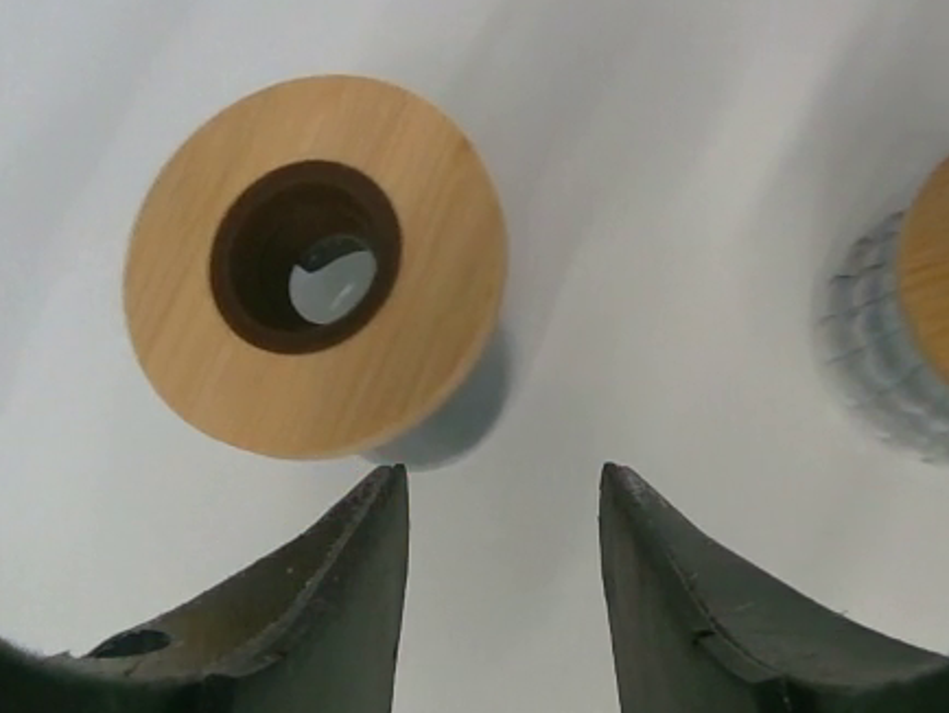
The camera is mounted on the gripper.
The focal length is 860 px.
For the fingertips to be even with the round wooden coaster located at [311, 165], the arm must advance 0.136m.
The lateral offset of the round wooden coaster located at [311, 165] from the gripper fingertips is 0.059m left.
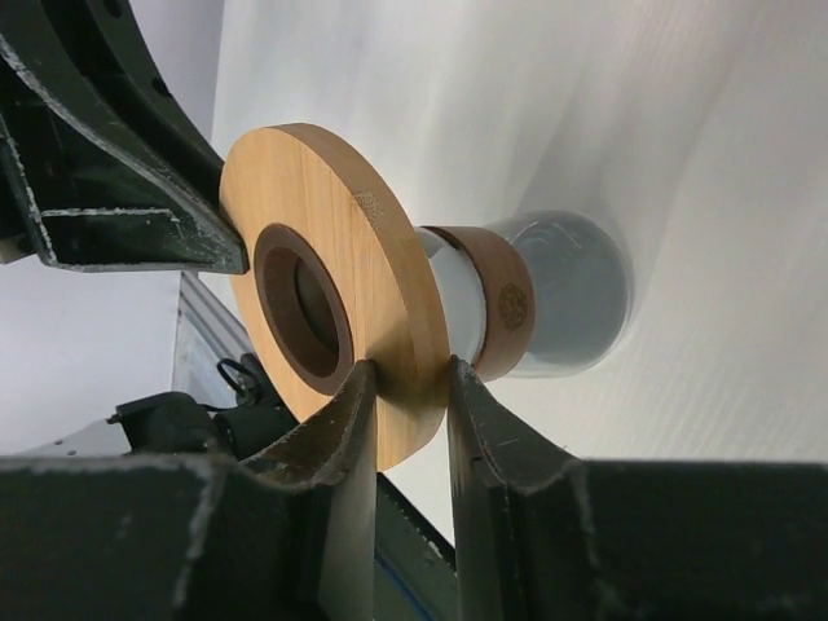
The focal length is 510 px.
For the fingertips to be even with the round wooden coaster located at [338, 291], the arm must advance 0.017m.
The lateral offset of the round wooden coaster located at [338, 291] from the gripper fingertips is 0.023m left.
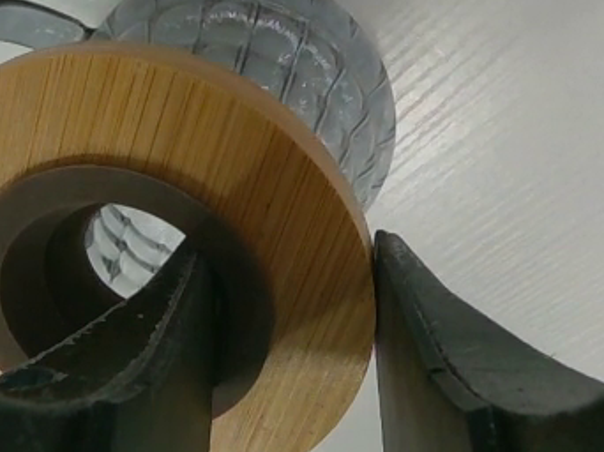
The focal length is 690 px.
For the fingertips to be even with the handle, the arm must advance 0.086m.
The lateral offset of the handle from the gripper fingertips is 0.088m left.
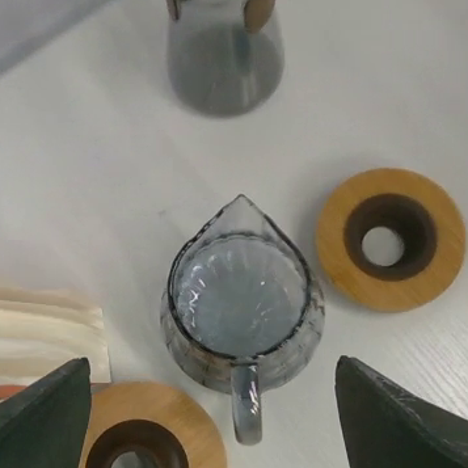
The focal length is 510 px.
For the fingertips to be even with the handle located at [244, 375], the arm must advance 0.069m.
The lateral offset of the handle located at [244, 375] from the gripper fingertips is 0.016m right.
